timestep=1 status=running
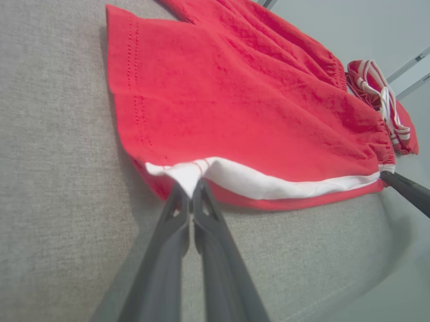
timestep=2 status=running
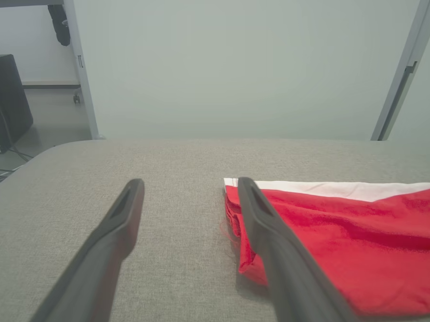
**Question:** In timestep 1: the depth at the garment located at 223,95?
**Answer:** 17.4 centimetres from the camera.

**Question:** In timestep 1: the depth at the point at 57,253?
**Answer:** It's 9.0 centimetres away.

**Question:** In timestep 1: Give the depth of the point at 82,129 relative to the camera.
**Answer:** That's 11.3 centimetres.

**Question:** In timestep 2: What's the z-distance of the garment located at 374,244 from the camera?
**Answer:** Close to 24.7 centimetres.

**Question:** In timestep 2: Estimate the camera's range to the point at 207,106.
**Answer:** I'd say 70.8 centimetres.

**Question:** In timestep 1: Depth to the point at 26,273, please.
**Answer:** Looks like 8.2 centimetres.

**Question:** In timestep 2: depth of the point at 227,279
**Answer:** Somewhere near 22.5 centimetres.

